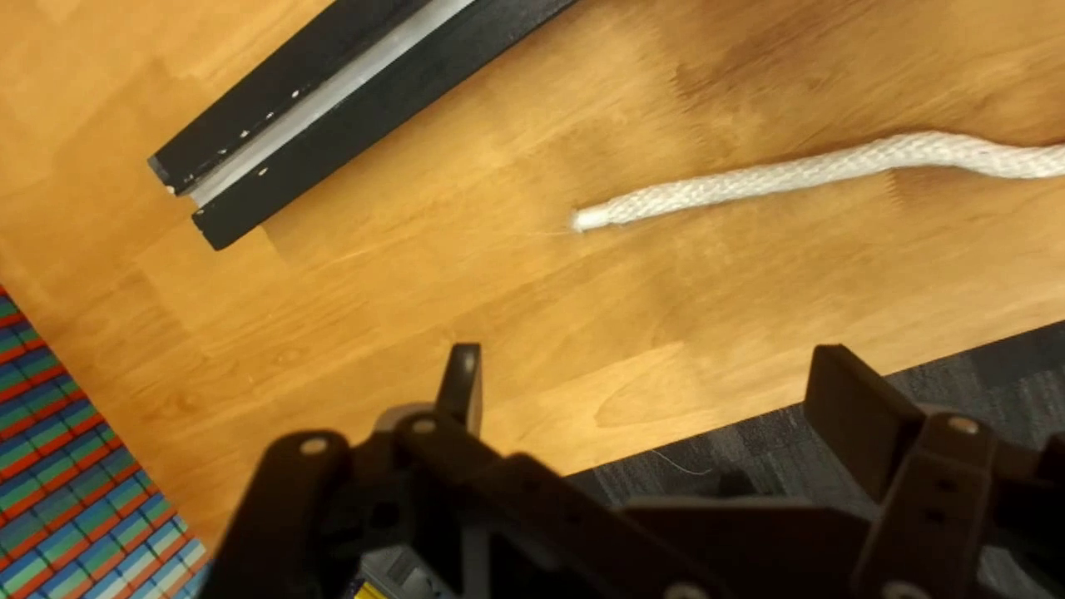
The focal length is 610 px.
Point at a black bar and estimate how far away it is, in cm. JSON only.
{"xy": [493, 23], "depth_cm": 30.4}
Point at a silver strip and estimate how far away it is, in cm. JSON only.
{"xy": [286, 131], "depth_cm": 35.4}
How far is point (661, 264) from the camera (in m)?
0.385
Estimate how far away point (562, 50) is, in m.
0.353
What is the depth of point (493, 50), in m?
0.308
